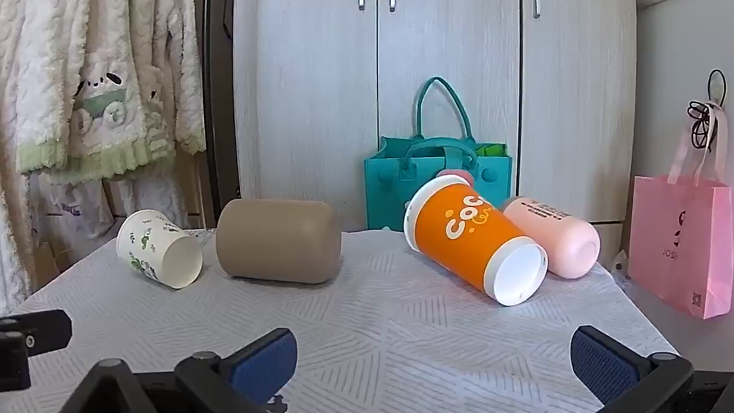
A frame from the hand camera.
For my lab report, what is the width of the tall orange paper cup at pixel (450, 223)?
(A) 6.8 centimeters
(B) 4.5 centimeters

(A)

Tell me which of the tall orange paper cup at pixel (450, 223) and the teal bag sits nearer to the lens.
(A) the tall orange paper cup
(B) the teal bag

(A)

